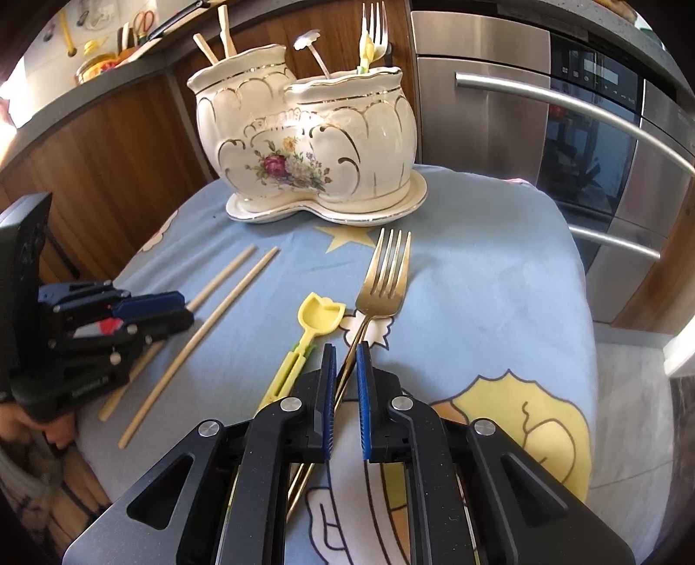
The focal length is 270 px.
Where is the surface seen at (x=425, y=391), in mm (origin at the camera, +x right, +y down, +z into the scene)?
(37, 50, 117)

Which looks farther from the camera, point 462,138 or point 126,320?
point 462,138

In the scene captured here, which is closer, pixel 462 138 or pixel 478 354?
pixel 478 354

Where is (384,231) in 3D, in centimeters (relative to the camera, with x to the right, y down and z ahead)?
(2.8, -4.3, 20.0)

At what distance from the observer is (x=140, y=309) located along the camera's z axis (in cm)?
13.9

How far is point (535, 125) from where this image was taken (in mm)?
269

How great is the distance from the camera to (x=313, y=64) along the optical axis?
305 mm

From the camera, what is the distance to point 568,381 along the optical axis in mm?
100

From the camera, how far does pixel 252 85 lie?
0.136m

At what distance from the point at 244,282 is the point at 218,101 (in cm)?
13.5

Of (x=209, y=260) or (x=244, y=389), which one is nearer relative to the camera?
(x=244, y=389)

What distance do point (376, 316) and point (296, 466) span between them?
0.299 feet

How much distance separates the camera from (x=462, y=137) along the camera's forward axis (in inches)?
13.22

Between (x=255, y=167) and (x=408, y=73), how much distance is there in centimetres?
28.6

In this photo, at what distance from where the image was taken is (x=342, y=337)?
146 mm

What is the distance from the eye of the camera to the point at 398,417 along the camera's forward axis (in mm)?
72

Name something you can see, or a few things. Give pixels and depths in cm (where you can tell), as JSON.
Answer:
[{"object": "yellow-green plastic spoon", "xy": [322, 315], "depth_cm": 15.4}, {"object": "white floral ceramic holder", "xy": [304, 131], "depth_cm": 14.3}, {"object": "steel oven", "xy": [565, 109]}, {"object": "gold fork", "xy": [385, 283], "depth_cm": 16.4}, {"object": "blue cartoon cloth", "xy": [478, 261], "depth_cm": 16.6}]

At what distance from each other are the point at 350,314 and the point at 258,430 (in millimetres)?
98
